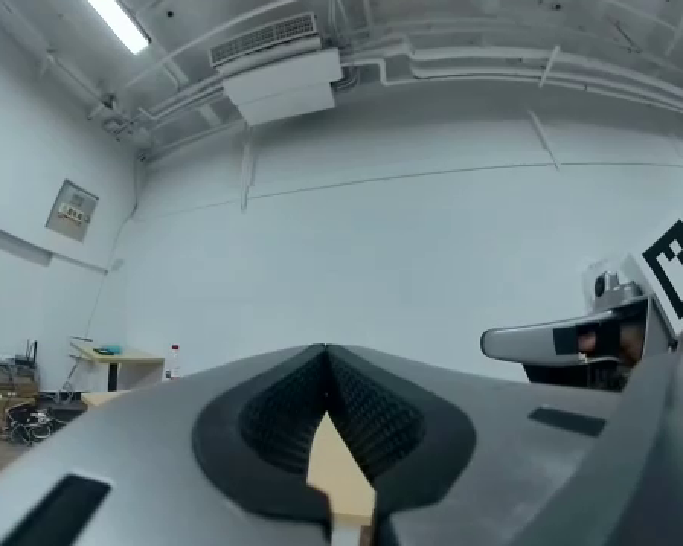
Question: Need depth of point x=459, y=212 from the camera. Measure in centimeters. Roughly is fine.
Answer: The camera is 150 cm from point x=459, y=212.

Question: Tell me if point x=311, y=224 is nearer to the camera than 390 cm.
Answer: Yep

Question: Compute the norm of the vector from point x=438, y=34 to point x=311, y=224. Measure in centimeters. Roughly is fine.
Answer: Roughly 212 cm in a straight line.

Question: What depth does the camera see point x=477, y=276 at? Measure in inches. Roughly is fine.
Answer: I'd say 55 in.

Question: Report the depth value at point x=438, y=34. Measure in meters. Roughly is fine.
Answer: Maybe 1.33 m.

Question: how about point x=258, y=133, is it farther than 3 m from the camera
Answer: Nope

